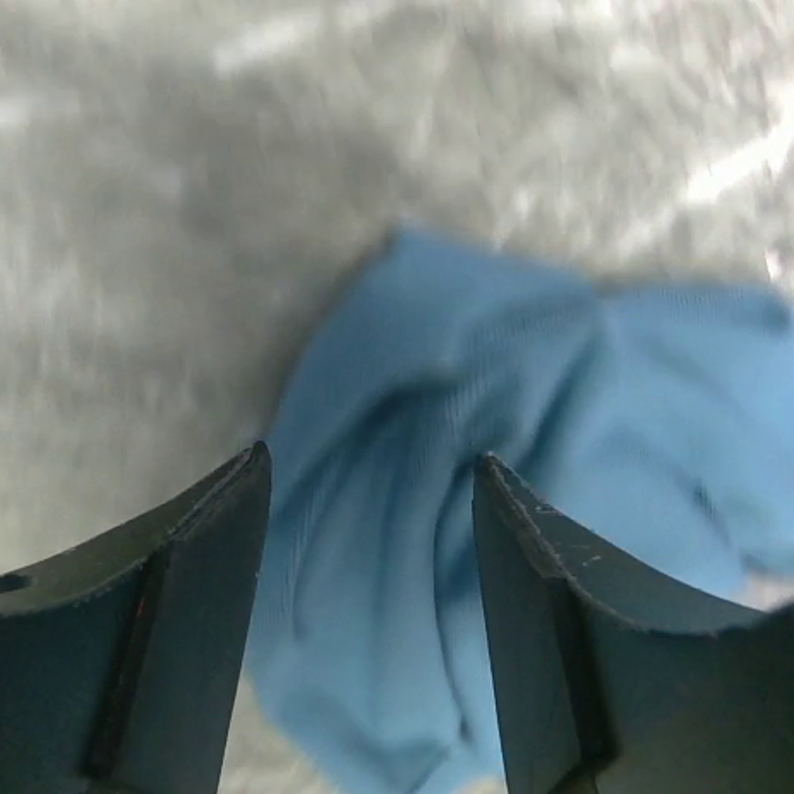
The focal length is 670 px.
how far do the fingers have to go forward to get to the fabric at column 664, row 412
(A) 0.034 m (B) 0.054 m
(A) 0.034 m
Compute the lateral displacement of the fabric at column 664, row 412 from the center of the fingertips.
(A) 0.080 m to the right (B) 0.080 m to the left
(A) 0.080 m to the right
